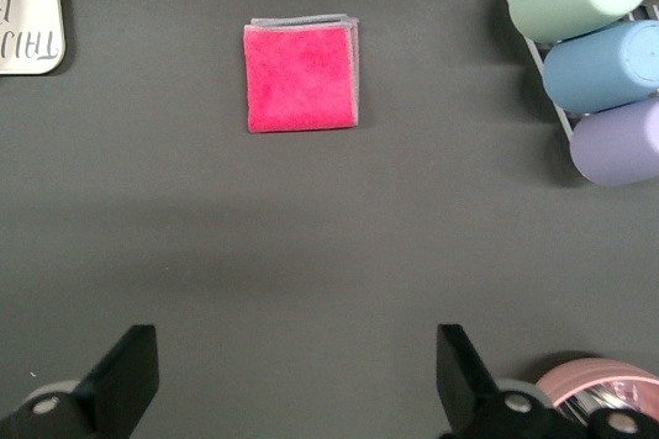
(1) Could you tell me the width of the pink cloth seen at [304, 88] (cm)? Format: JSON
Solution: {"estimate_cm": 11.7}
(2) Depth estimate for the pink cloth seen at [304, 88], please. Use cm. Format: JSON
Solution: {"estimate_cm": 51.0}
